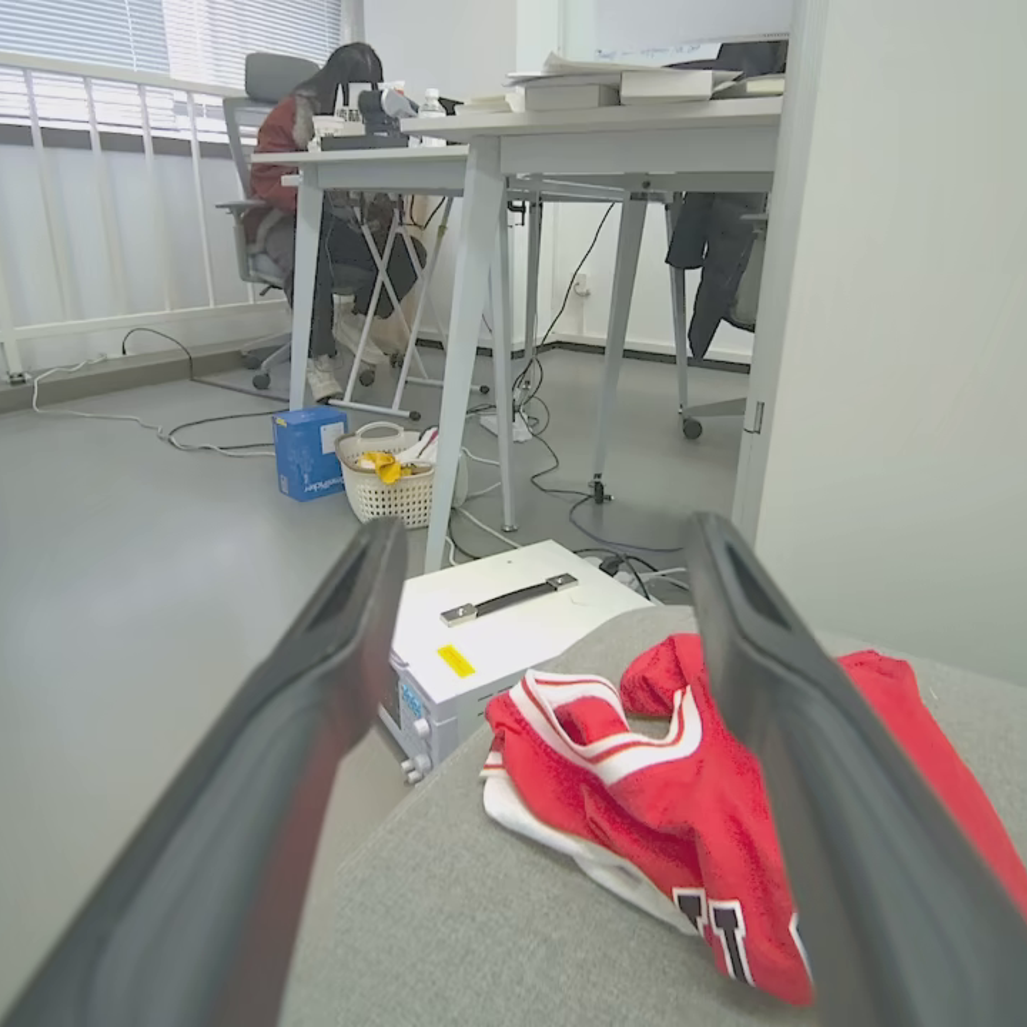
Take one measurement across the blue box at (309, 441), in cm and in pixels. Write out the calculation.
Physical size ≈ 18.7 cm
Opposite edges: (309, 408), (309, 498)
Size in pixels = 498 - 408 = 90 px
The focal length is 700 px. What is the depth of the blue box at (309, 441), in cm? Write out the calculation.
Depth = focal length × physical size / size in pixels = 700 × 18.7 / 90 = 145.4 cm
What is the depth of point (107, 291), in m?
2.219
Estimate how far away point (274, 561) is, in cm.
124.9
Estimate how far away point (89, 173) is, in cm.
209.1
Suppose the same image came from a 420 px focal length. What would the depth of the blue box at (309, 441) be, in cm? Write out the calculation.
Depth = focal length × physical size / size in pixels = 420 × 18.7 / 90 = 87.3 cm
